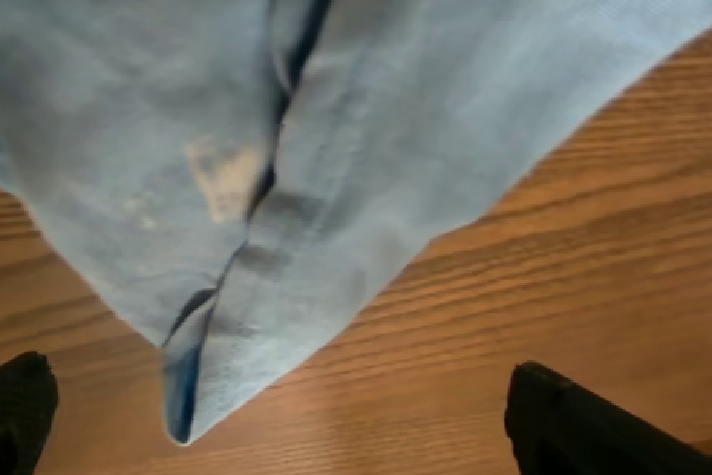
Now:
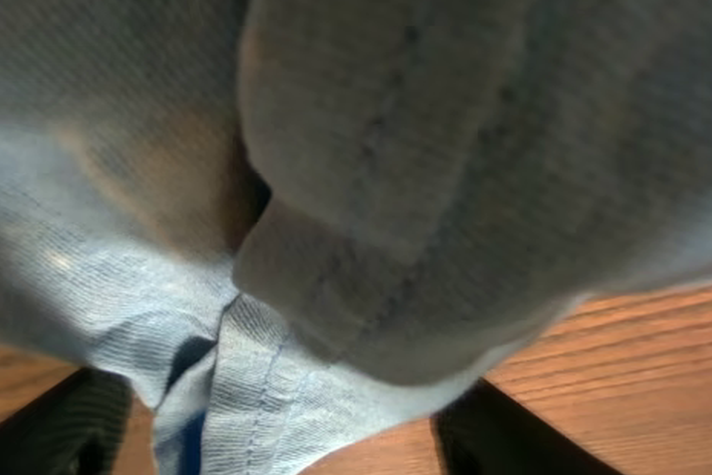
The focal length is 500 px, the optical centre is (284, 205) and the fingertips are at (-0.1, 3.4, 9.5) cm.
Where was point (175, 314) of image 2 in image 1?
[194, 273]
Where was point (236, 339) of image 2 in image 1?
[236, 275]
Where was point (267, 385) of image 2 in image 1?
[245, 318]
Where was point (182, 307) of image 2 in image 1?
[202, 265]
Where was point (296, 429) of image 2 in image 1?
[258, 357]
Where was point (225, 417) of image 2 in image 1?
[218, 339]
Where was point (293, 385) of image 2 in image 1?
[262, 317]
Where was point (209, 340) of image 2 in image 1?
[212, 289]
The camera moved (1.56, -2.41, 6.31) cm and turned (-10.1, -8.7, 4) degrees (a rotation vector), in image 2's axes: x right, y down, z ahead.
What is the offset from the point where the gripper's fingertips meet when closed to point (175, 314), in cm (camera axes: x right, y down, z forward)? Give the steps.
Match in image 1: (194, 273)
Lens distortion: small
With the camera's turn undone = (194, 273) rotated by (10.1, 8.7, -4) degrees = (273, 187)
Parallax in y = 187 − 314 = -127 px
Pixels from centre = 187 − 205 = -18 px
Depth = (focal length × move down − pixels from centre × move ahead) ÷ parallax = (500 × (-2.41) − (-18) × 6.31) ÷ (-127) = (-1205 − (-113.58)) ÷ (-127) = -1091.42 ÷ (-127) = 8.6 cm
Right of the camera = (x − centre x) × depth ÷ focal length = (175 − 284) × 8.6 ÷ 500 = -1.9 cm
Down from the camera = (y − centre y) × depth ÷ focal length = (314 − 205) × 8.6 ÷ 500 = 1.9 cm
Offset = (right, down, depth) − fingertips = (-1.9, 1.9, 8.6) − (-0.1, 3.4, 9.5) = (-1.8, -1.5, -0.9) cm
Between the fingers? maybe
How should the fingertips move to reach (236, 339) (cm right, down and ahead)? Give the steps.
Match in image 1: (236, 275)
Lens distortion: small
With the camera's turn undone = (236, 275) rotated by (10.1, 8.7, -4) degrees = (314, 187)
Parallax in y = 187 − 339 = -152 px
Pixels from centre = 187 − 205 = -18 px
Depth = (focal length × move down − pixels from centre × move ahead) ÷ parallax = (500 × (-2.41) − (-18) × 6.31) ÷ (-152) = (-1205 − (-113.58)) ÷ (-152) = -1091.42 ÷ (-152) = 7.2 cm
Right of the camera = (x − centre x) × depth ÷ focal length = (236 − 284) × 7.2 ÷ 500 = -0.7 cm
Down from the camera = (y − centre y) × depth ÷ focal length = (339 − 205) × 7.2 ÷ 500 = 1.9 cm
Offset = (right, down, depth) − fingertips = (-0.7, 1.9, 7.2) − (-0.1, 3.4, 9.5) = (-0.6, -1.5, -2.3) cm
Between the fingers? no
